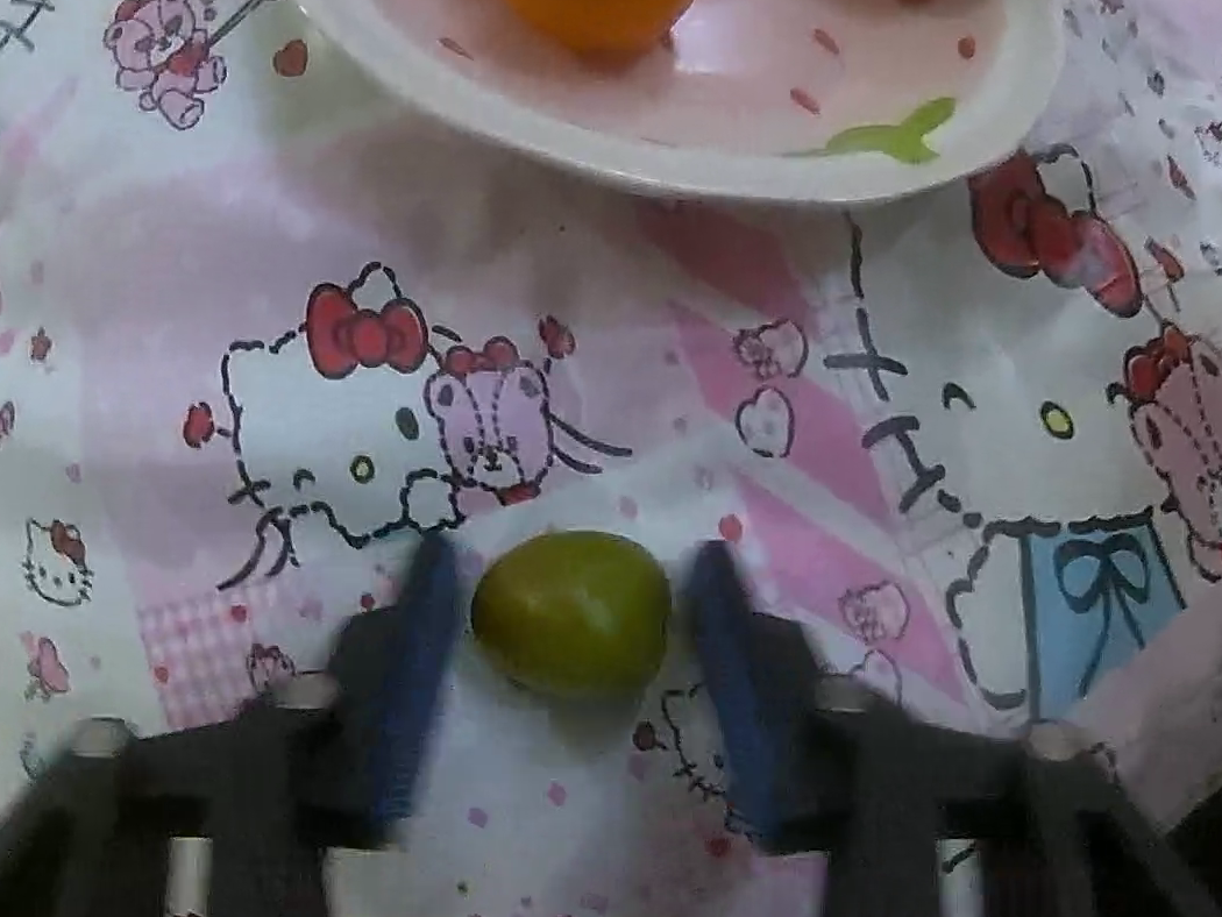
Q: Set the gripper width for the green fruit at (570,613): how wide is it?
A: Roughly 32 millimetres
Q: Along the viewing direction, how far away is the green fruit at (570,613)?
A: Roughly 105 millimetres
